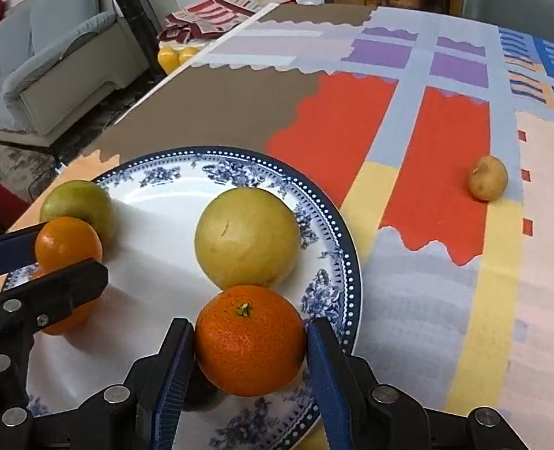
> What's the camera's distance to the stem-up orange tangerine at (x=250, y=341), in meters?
About 0.106 meters.
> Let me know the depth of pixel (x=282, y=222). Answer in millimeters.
I'd estimate 151 millimeters.
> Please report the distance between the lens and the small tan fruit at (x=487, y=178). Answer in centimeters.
Looks like 18.0 centimeters.
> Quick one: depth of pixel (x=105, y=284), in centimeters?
Depth: 14.1 centimeters.
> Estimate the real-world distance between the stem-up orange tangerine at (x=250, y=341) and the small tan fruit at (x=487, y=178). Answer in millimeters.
The distance is about 163 millimeters.
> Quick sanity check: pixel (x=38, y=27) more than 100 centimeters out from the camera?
Yes
